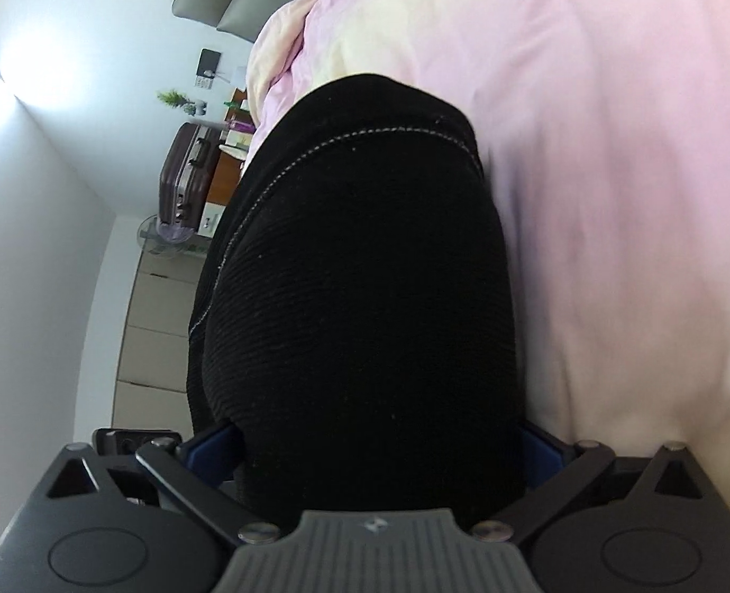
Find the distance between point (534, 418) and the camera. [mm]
It's about 126 millimeters away.
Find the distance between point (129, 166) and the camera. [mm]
It's about 2256 millimeters away.
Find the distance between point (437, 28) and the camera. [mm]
It's about 219 millimeters away.
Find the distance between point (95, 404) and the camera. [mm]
It's about 2578 millimeters away.
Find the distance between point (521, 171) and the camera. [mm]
It's about 147 millimeters away.
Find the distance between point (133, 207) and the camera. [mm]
It's about 2797 millimeters away.
